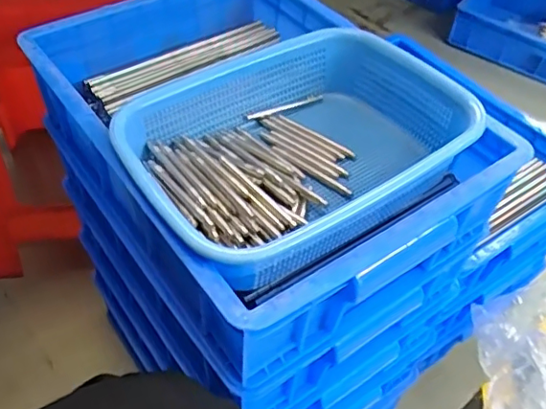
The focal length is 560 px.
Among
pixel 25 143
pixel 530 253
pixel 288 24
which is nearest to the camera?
pixel 288 24

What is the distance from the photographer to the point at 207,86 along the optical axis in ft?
1.707

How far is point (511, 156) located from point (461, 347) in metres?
0.494

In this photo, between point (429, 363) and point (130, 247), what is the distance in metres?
0.540

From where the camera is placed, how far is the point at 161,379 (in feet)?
1.204

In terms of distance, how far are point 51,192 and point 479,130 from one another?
3.035 ft

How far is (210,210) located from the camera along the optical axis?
1.479 feet

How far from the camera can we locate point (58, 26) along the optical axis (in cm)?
56.5

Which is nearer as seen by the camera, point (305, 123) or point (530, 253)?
point (305, 123)

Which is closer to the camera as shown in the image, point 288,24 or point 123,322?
point 288,24

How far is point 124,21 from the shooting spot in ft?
1.977

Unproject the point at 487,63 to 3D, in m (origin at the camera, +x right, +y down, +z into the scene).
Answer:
(0.555, -0.366, 1.473)

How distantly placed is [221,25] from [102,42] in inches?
6.12

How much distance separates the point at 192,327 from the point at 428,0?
1461 mm

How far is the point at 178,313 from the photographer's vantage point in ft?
1.547

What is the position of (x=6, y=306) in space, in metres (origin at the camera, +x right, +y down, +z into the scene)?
(-0.434, 0.167, 0.901)

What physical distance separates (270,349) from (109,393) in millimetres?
124

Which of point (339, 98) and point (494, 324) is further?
point (494, 324)

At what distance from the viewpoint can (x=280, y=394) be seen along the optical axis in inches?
20.40

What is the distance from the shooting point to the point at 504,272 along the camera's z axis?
2.485 ft

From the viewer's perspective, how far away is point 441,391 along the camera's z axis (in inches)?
34.44

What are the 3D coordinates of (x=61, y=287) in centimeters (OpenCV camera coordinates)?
(-35.3, 13.9, 92.7)

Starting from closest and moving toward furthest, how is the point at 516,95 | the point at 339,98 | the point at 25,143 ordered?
the point at 339,98
the point at 25,143
the point at 516,95
